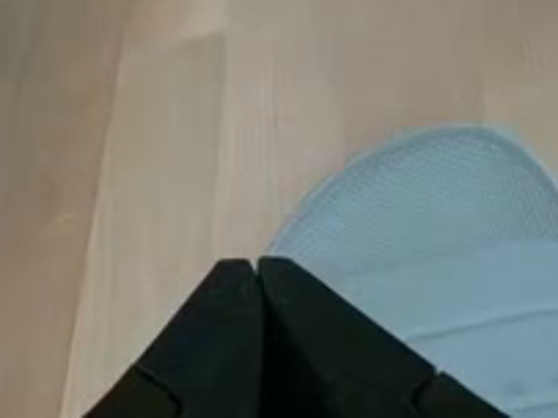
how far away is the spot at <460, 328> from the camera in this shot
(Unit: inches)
Close to 8 in.
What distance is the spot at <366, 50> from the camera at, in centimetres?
Estimated at 34 cm.
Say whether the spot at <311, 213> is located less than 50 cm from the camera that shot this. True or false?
true
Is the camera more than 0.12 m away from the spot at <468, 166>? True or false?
true
